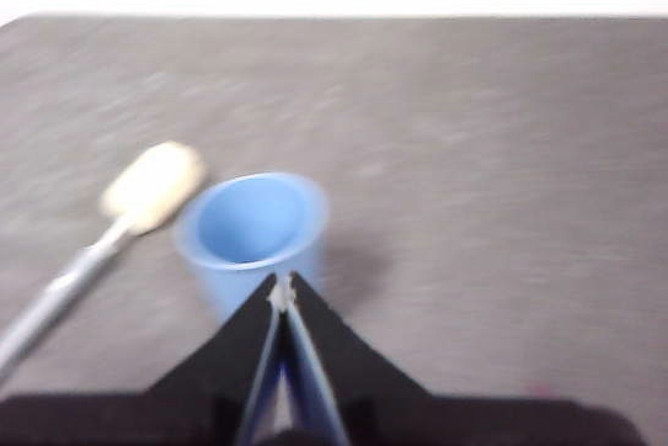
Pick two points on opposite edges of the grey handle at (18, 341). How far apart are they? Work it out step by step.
Actual span ≈ 2.1 cm
Edges: (6, 330), (28, 350)
Span in pixels = √((28 - 6)² + (350 - 330)²) = 30 px
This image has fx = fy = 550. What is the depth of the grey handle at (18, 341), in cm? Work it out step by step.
Distance from the camera = focal length · actual span / span in pixels = 550 · 2.1 / 30 = 38.5 cm
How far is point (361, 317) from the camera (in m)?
0.39
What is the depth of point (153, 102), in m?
0.68
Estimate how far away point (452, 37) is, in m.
0.68
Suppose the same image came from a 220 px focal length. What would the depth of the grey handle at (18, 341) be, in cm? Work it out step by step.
Distance from the camera = focal length · actual span / span in pixels = 220 · 2.1 / 30 = 15.4 cm
